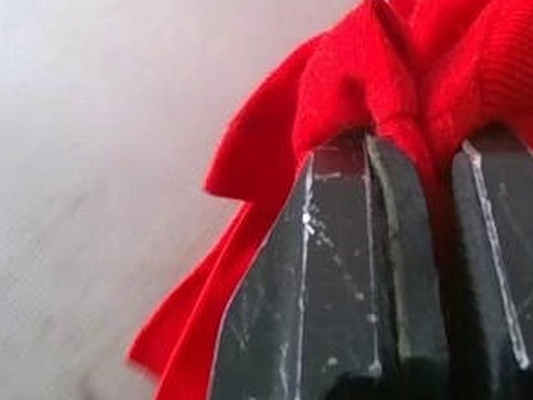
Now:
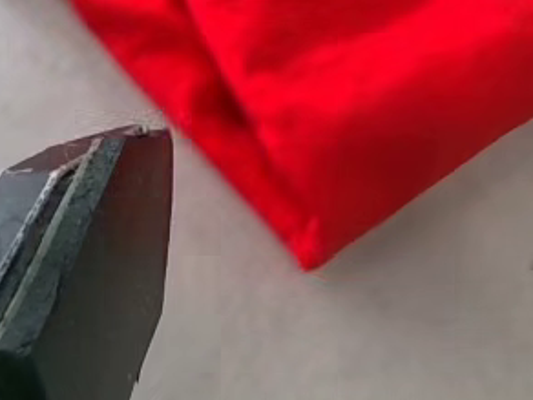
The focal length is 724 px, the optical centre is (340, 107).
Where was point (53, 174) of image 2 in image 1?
on the gripper
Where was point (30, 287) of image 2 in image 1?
on the gripper
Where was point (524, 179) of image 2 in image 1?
out of view
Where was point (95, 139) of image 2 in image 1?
on the gripper
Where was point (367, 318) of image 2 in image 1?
out of view
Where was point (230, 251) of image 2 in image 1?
out of view
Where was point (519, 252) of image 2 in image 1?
out of view
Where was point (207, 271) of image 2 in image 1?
out of view
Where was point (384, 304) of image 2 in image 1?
out of view
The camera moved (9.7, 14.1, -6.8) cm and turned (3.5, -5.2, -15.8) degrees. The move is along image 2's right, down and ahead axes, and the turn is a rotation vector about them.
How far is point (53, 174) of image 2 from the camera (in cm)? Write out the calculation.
In image 1: it moves with the camera, so can't triangulate
Depth ≈ 7.2 cm
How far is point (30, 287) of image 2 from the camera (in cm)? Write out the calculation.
In image 1: it moves with the camera, so can't triangulate
Depth ≈ 6.0 cm
